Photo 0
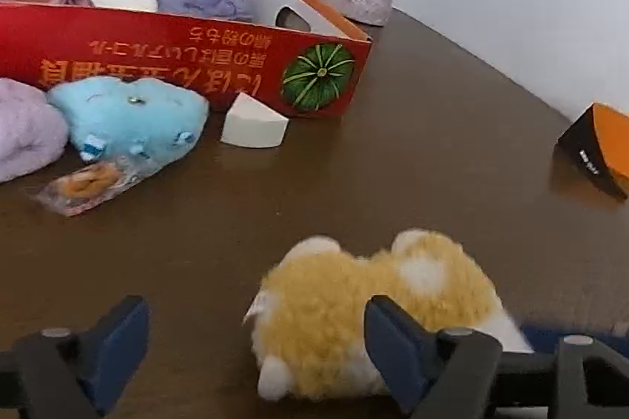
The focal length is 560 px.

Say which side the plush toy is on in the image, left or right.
left
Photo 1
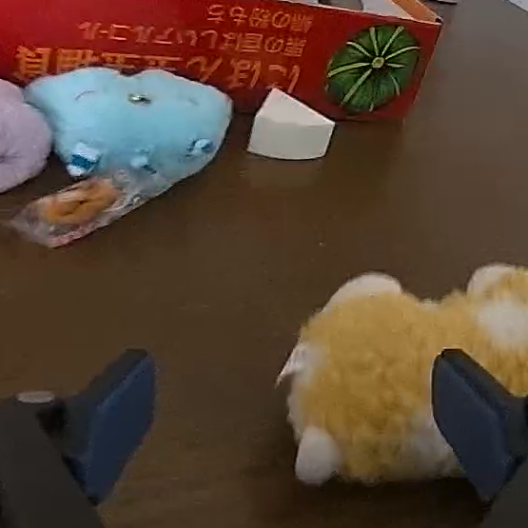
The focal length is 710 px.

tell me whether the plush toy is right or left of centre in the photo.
left
